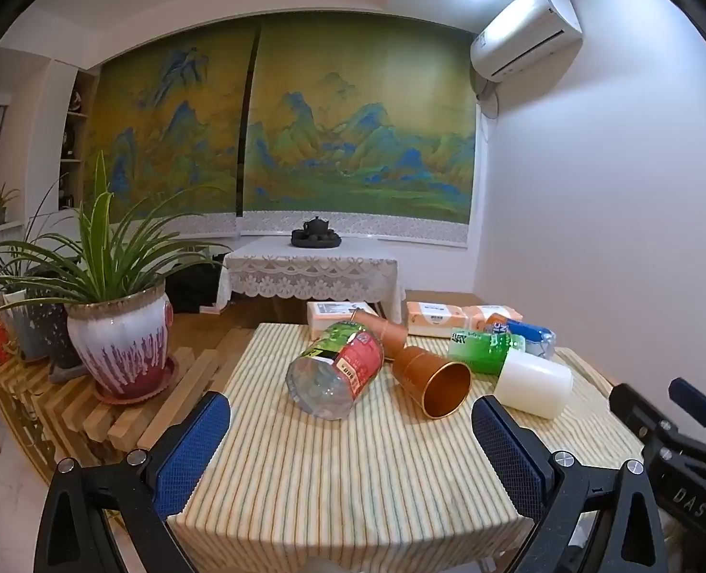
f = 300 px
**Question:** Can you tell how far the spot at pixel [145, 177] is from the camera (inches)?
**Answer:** approximately 62.6 inches

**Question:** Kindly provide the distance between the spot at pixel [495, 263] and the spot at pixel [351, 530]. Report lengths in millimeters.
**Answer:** approximately 1775 millimeters

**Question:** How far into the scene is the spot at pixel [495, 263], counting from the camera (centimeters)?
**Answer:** approximately 167.3 centimeters

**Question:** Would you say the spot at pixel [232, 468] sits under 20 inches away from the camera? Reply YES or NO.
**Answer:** YES

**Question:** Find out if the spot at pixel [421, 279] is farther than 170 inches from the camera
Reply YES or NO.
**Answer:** NO

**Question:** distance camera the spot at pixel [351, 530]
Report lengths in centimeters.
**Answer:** approximately 16.9 centimeters

